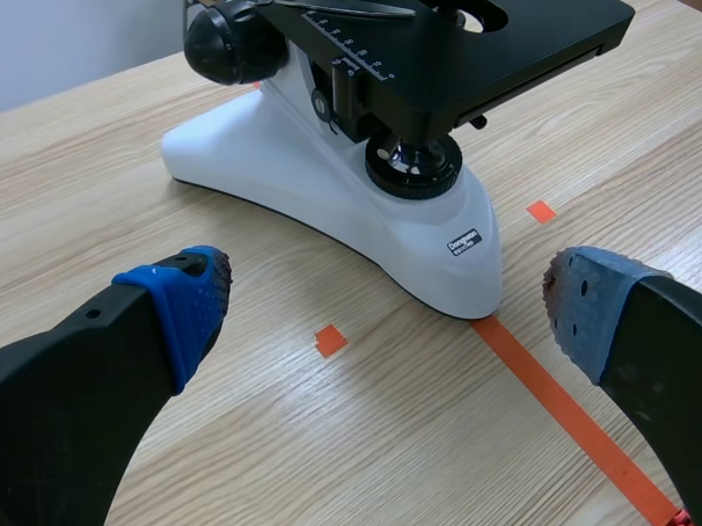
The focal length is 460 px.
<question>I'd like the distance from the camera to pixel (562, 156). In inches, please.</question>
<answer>16.8 inches</answer>
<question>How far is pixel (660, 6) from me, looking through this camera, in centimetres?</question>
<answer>58.4 centimetres</answer>
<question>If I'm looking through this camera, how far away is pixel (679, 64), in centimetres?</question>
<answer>51.3 centimetres</answer>
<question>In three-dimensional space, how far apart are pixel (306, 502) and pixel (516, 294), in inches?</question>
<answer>8.1 inches</answer>
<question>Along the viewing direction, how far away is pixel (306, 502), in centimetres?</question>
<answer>26.2 centimetres</answer>
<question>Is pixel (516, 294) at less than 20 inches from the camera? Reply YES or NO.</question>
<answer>YES</answer>
